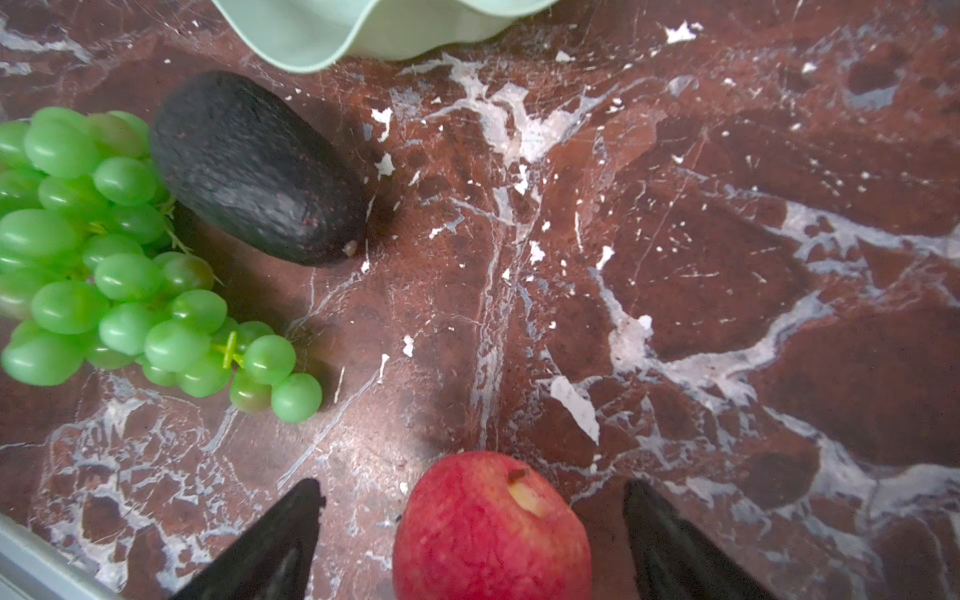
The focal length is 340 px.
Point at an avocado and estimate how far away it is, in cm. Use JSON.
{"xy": [244, 161], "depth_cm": 11.4}
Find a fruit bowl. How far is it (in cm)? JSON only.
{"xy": [395, 38], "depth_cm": 11.5}
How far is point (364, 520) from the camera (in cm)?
14.3
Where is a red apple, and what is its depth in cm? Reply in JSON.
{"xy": [491, 536], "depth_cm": 8.7}
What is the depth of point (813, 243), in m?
0.131
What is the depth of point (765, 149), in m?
0.137
